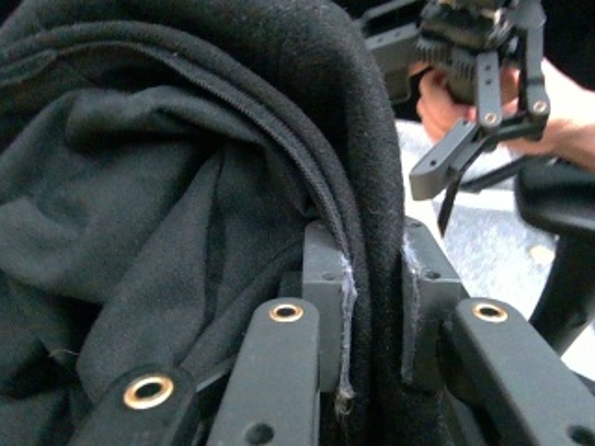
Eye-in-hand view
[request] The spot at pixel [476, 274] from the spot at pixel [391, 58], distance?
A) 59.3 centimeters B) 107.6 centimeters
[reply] B
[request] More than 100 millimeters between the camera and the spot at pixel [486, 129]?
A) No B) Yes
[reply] B
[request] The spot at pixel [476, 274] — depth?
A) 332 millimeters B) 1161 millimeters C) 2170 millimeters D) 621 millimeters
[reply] B
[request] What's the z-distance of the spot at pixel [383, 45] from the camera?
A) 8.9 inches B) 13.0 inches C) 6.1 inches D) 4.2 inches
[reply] A
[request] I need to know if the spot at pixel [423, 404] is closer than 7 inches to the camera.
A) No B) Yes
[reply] B
